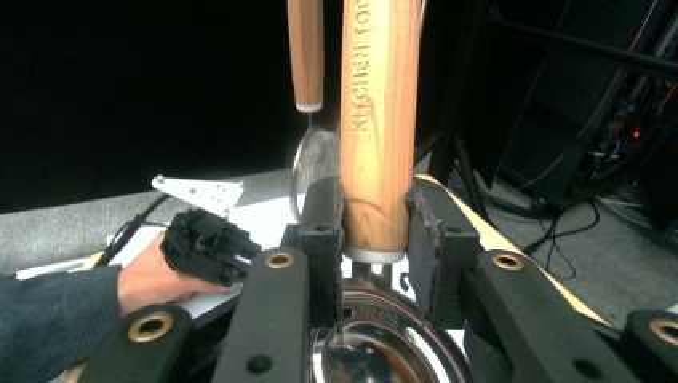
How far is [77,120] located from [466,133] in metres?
1.525

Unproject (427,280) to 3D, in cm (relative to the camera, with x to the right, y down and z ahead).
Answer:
(2.1, 2.1, 8.1)

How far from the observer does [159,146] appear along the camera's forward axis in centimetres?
122.4

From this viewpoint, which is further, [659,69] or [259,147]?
[259,147]

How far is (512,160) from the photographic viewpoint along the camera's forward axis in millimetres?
1606

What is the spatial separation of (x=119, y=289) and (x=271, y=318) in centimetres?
37.3

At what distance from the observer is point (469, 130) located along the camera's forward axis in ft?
5.316

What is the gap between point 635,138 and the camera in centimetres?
162.8

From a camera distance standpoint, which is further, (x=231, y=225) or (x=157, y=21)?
(x=157, y=21)

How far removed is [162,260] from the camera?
361 mm

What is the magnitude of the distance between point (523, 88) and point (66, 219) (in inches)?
72.28

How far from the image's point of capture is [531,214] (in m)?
1.570

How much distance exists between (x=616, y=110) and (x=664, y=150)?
357mm

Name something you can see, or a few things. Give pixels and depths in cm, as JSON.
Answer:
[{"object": "handle", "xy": [379, 120], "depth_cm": 9.4}]

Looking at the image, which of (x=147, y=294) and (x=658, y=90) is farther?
(x=658, y=90)

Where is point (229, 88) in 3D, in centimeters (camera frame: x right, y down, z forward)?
(-38.0, -35.7, 120.7)

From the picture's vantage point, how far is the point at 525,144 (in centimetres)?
152.3

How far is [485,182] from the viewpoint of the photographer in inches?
64.14
